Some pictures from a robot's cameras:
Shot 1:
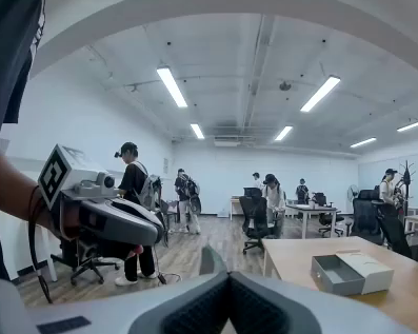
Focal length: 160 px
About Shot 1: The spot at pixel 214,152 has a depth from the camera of 6.14 m.
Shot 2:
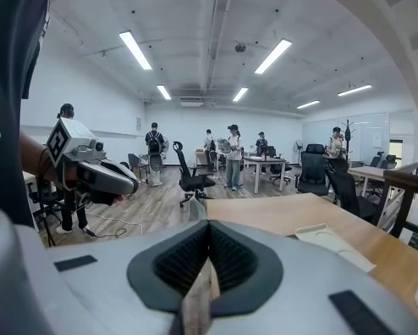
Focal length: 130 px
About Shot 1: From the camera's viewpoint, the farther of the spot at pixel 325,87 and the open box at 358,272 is the spot at pixel 325,87.
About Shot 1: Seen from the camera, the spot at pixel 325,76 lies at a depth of 2.81 m.
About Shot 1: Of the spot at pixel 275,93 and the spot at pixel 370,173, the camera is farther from the spot at pixel 370,173.
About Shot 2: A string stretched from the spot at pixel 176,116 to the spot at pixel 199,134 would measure 1.31 m.
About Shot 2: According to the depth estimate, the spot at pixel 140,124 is 4.76 m from the camera.
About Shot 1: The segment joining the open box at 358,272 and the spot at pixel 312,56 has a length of 3.55 m.
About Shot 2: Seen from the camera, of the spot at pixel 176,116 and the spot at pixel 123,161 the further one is the spot at pixel 176,116.
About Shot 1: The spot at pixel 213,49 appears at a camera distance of 2.49 m.
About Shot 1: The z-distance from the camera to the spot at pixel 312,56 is 2.43 m.
